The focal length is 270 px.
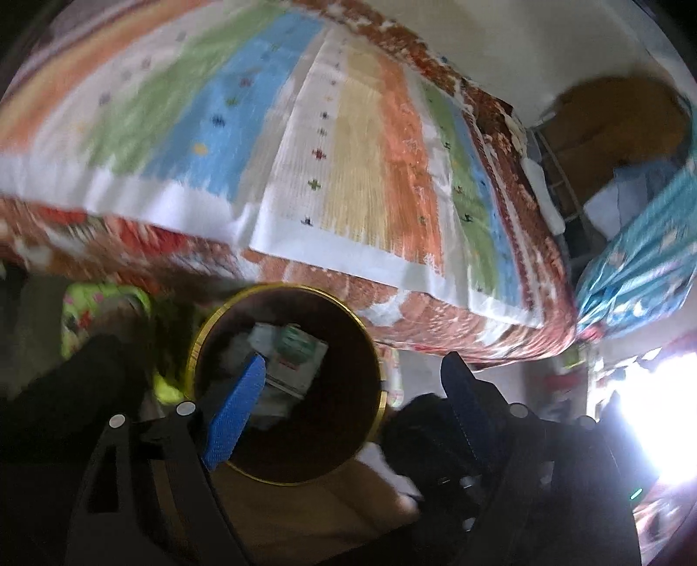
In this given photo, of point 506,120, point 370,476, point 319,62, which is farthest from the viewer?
point 506,120

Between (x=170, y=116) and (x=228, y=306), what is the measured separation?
25.0cm

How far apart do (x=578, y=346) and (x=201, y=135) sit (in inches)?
136.56

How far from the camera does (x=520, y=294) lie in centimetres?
53.9

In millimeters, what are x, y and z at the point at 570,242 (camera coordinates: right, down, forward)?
(936, -197, 858)

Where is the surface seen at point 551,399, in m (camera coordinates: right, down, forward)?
(1.797, 1.006, 1.775)

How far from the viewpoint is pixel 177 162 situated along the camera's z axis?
213 mm

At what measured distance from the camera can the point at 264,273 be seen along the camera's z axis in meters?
0.284

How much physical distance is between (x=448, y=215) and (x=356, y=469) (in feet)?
1.556

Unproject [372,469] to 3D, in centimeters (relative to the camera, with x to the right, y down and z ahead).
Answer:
(3.3, 30.4, 37.2)

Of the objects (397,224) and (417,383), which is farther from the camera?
(417,383)

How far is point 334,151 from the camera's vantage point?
1.116 ft

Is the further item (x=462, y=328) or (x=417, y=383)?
(x=417, y=383)

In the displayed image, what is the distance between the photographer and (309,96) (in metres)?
0.358

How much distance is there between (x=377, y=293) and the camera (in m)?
0.341

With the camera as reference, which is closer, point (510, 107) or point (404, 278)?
point (404, 278)

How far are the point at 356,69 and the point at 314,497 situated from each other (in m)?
0.830

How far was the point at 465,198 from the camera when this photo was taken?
20.89 inches

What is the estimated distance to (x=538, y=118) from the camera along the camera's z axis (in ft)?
3.295

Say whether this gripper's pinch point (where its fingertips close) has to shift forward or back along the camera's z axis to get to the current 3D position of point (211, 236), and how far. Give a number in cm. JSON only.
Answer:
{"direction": "forward", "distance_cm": 10.3}

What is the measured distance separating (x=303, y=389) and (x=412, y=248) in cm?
27.8

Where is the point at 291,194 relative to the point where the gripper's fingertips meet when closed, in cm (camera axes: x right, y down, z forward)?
(-6.8, -13.8, 14.8)

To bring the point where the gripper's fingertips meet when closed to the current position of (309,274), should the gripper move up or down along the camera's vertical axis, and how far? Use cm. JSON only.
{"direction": "up", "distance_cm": 5.0}

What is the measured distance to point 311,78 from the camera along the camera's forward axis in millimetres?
378

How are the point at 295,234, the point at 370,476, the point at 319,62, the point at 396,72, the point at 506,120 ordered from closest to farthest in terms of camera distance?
1. the point at 295,234
2. the point at 370,476
3. the point at 319,62
4. the point at 396,72
5. the point at 506,120

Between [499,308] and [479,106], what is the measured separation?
3.328ft

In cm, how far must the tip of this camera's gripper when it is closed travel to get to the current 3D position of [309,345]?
30.3
